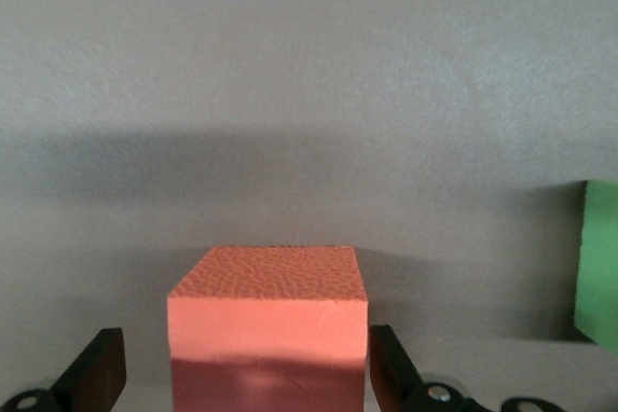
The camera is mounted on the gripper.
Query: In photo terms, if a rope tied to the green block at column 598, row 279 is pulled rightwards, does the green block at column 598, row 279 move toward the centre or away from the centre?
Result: Away from the centre.
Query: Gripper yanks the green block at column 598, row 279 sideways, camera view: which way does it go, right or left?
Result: Left.
